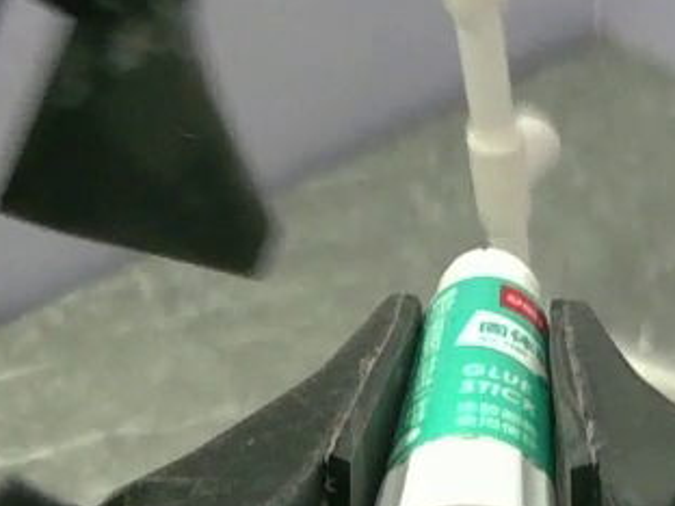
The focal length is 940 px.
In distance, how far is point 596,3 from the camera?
0.952m

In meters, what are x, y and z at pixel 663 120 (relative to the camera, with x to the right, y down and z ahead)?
(0.302, -0.123, 0.830)

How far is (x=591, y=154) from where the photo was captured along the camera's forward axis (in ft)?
2.661

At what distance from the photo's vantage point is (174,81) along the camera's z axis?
220 mm

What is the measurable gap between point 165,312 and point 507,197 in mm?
309

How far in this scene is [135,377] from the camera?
708 millimetres

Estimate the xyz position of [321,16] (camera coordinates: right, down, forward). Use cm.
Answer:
(-1.1, -19.7, 79.0)

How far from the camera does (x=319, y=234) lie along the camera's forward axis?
79.0 cm

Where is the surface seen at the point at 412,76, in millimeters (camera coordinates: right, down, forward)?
(71, -164, 873)

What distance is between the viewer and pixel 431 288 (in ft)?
2.370

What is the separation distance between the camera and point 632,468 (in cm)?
7.6

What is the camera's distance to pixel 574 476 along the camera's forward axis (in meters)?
0.080

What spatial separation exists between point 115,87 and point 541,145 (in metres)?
0.375

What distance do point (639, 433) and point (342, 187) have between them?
75.0 cm

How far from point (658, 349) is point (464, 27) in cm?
29.0

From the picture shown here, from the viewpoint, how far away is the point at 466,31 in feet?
1.611

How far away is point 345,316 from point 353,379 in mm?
610
